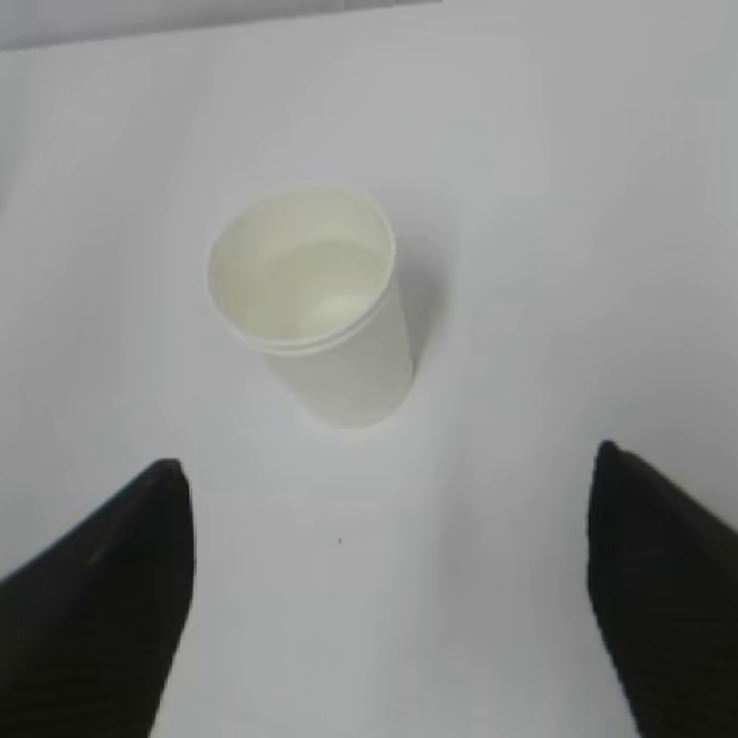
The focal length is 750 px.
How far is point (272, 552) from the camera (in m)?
0.318
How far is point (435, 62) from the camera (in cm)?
45.5
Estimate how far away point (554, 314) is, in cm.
35.0
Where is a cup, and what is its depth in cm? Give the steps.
Pixel: (303, 265)
Edges: (291, 191), (323, 419)
Apparent span = √((323 − 291)² + (419 − 191)²) = 230 px
Real span ≈ 9.9 cm
Distance from the camera = focal length × real span / apparent span = 750 × 9.9 / 230 = 32.3 cm
